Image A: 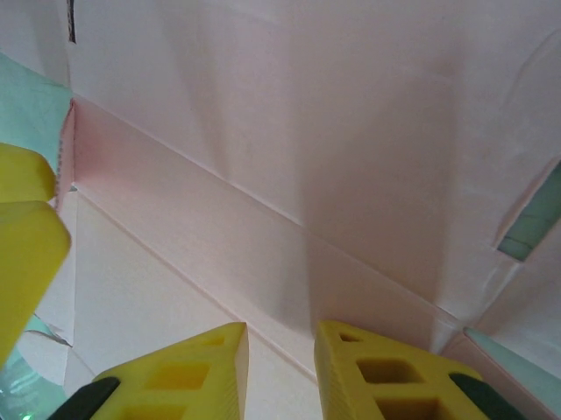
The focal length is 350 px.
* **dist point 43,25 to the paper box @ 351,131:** 0.131 meters
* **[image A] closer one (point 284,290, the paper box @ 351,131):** the paper box @ 351,131
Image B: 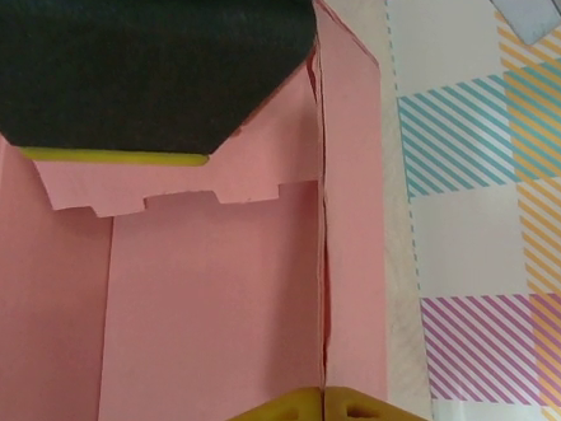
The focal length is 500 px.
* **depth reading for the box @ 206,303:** 0.156 meters
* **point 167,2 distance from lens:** 0.074 meters
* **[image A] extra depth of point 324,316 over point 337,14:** 0.021 meters
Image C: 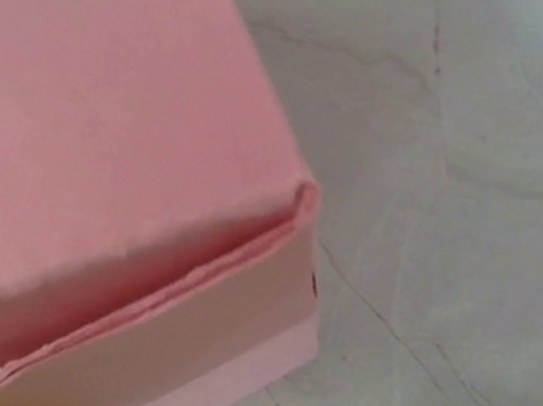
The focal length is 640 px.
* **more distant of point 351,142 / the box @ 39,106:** point 351,142
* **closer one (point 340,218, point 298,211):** point 298,211
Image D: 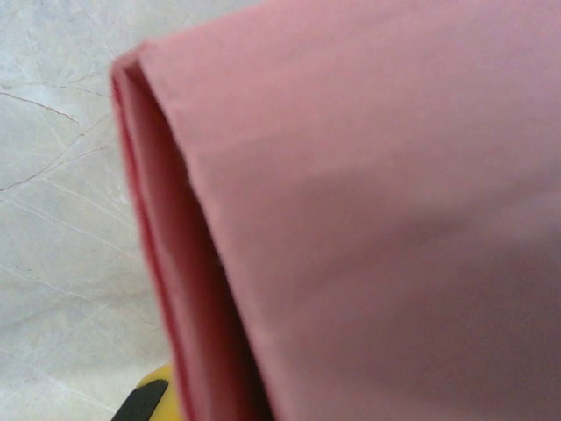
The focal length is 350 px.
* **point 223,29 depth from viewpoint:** 0.133 meters
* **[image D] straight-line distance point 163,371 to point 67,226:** 0.078 meters
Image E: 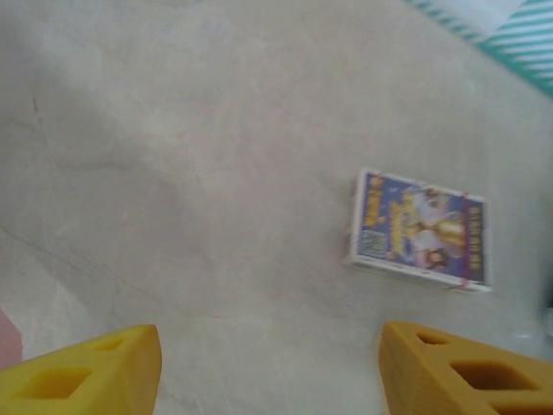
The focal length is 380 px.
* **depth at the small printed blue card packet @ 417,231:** 0.229 meters
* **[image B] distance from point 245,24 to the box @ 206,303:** 0.098 meters
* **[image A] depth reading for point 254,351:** 0.111 meters
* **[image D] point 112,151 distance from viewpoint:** 0.123 meters
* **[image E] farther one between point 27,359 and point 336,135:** point 336,135
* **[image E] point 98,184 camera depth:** 0.216 meters
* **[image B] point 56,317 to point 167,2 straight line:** 0.117 meters
